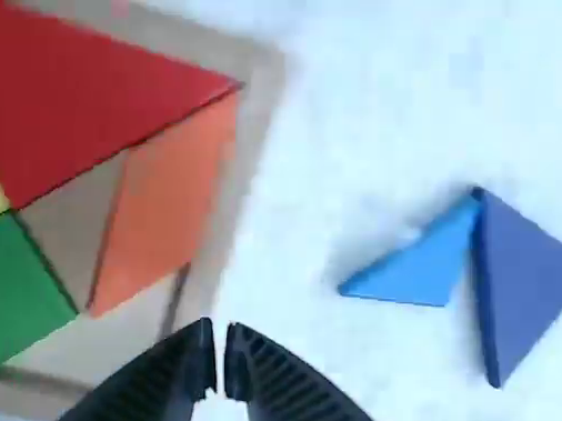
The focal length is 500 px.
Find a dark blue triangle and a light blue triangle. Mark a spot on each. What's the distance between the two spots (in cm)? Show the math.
Dark blue triangle: at (524, 283), depth ≈ 14.9 cm
Light blue triangle: at (413, 272), depth ≈ 14.5 cm
Offset in the image plane ≈ 3.4 cm
Depth offset = 14.9 − 14.5 = 0.4 cm
Straight-line distance = √(offset in the image plane² + depth offset²) = √(3.4² + 0.4²) = 3.4 cm
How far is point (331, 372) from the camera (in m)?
0.161
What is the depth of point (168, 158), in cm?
13.4
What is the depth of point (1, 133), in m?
0.130
